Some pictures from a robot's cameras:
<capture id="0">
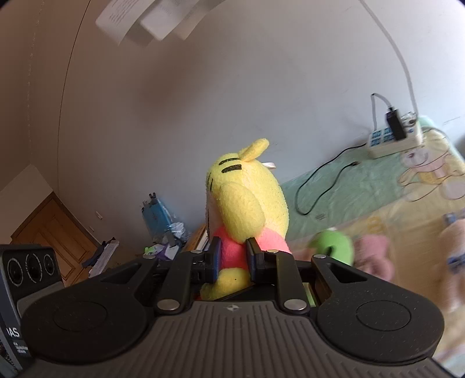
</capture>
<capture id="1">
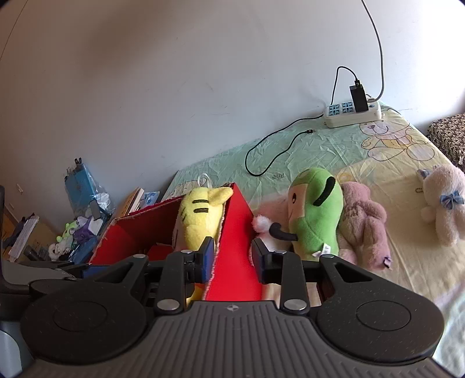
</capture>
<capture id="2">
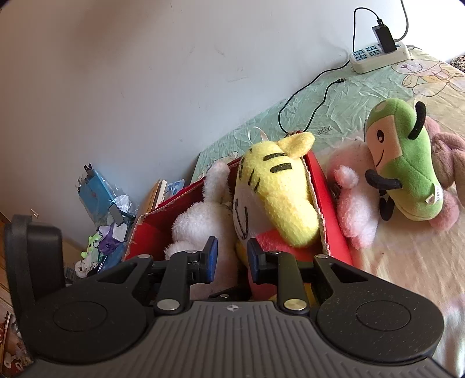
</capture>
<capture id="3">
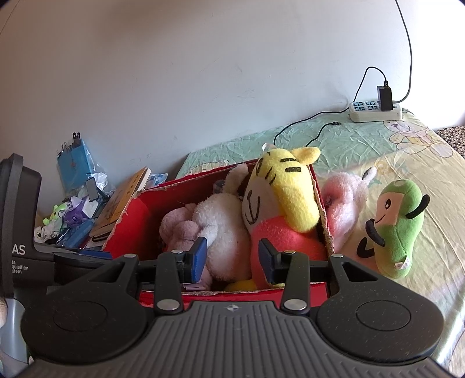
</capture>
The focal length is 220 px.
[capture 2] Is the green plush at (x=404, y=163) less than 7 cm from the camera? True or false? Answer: false
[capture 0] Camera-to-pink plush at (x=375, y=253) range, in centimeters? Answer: 24.4 cm
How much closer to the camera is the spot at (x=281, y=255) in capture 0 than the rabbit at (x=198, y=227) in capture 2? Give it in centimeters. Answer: 13.7 cm
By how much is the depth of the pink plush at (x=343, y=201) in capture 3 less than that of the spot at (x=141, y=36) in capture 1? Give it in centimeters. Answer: 26.0 cm
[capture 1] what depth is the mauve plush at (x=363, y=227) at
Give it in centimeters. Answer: 24.6 cm
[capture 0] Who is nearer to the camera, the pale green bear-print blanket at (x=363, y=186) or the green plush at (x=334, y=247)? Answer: the green plush
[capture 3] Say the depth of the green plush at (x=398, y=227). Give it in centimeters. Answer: 20.1 cm
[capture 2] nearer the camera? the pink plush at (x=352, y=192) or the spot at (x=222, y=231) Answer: the pink plush at (x=352, y=192)
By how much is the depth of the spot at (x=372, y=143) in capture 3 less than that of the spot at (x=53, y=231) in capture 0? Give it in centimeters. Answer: 152.5 cm
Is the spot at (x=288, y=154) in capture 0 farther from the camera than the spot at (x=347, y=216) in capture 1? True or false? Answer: true
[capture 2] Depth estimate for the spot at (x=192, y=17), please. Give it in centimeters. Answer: 44.0 cm
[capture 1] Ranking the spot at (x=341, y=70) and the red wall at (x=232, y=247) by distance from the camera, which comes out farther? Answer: the spot at (x=341, y=70)
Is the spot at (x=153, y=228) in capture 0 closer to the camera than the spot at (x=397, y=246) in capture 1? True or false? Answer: false
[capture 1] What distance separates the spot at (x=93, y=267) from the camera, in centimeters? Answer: 17.5 cm
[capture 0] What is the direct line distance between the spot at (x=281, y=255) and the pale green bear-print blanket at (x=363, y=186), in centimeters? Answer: 43.5 cm
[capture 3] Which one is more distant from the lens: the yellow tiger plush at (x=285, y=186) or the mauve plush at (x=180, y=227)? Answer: the mauve plush
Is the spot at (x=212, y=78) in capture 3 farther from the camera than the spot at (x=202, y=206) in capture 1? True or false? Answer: true
